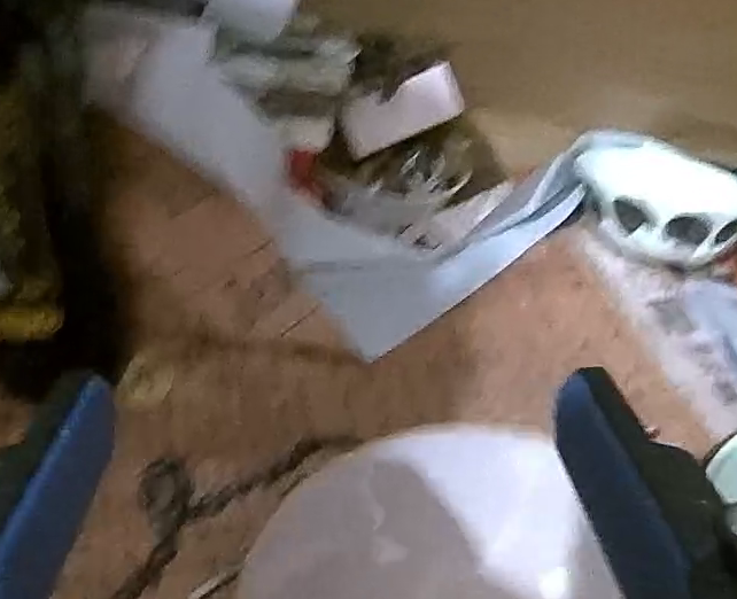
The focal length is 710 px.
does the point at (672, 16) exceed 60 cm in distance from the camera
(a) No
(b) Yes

(a) No

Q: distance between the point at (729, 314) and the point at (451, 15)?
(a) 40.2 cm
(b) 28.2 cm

(b) 28.2 cm

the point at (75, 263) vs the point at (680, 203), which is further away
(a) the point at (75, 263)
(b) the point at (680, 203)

(b) the point at (680, 203)

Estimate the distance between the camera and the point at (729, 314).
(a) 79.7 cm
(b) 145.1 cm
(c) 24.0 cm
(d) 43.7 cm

(d) 43.7 cm

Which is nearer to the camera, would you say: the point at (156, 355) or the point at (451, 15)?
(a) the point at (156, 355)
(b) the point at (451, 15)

(a) the point at (156, 355)

